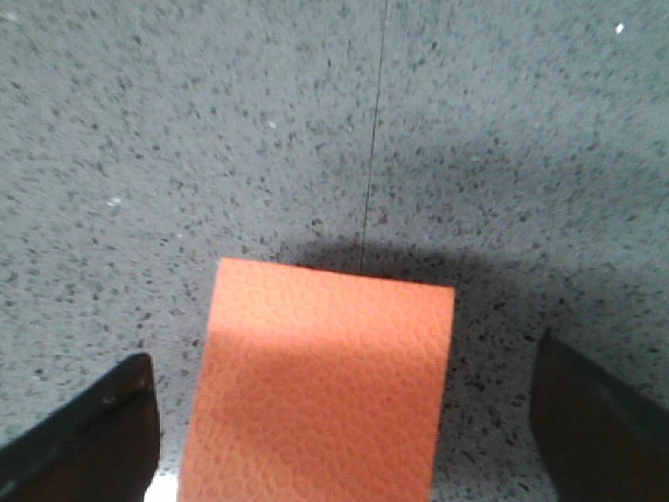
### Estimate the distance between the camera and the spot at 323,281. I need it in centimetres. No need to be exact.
15 cm.

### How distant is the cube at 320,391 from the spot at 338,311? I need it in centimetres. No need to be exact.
2 cm.

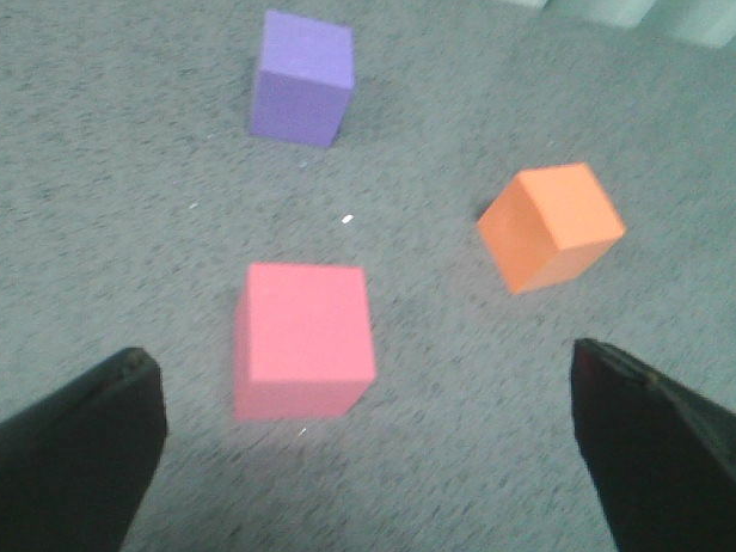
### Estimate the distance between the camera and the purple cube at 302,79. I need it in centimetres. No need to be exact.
37 cm.

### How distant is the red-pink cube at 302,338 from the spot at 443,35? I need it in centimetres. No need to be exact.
38 cm.

